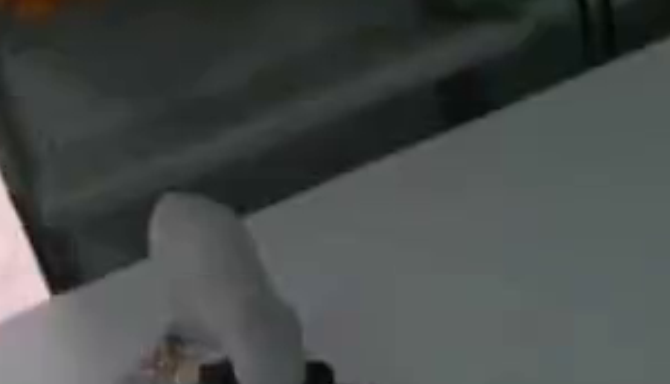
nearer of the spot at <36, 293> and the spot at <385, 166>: The spot at <385, 166>.
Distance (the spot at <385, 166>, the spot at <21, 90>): 0.96 m.
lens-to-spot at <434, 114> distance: 1.71 m.
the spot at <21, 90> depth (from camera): 1.34 m.
